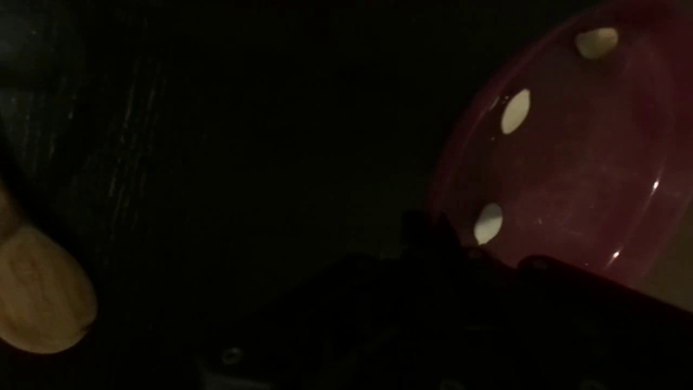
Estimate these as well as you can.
Input: Given the spot at x=337, y=54 and the spot at x=43, y=155, return the one closer to the camera.
Output: spot at x=43, y=155
Input: distance from camera to the spot at x=193, y=214 (mm)? Digits only.
Output: 232
Input: Is the spot at x=192, y=266 more in the foreground than the spot at x=376, y=179? Return a boolean.
Output: True
Input: what depth is the spot at x=64, y=189 at
Answer in mm. Digits only.
Output: 193
Input: Camera distance of the spot at x=309, y=184 (mm)? Digits only.
Output: 264
